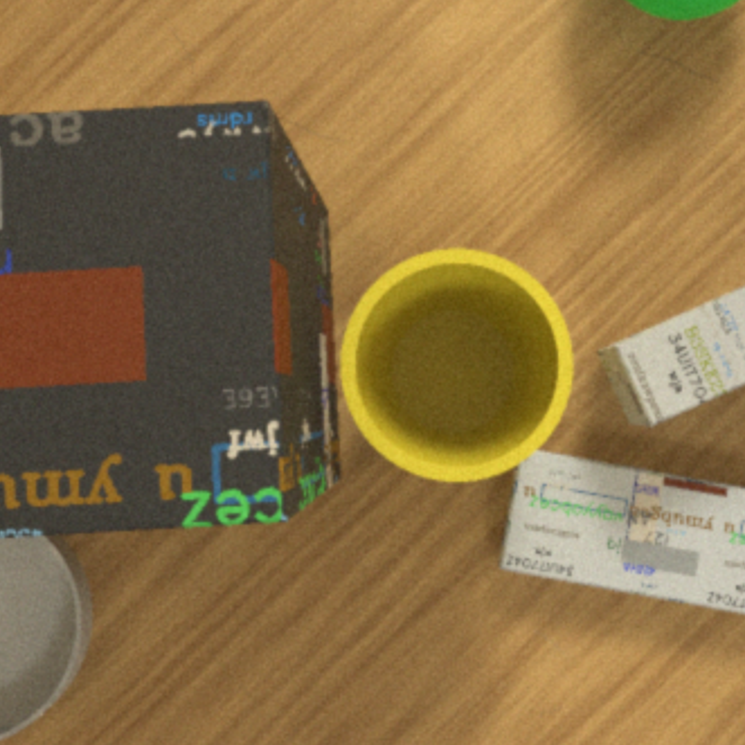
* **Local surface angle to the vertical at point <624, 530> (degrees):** 90
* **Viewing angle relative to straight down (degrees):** 3
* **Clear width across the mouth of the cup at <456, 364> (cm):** 5.3
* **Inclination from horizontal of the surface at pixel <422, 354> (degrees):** 0
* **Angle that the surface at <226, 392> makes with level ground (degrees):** 0
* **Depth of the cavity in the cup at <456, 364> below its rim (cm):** 7.7
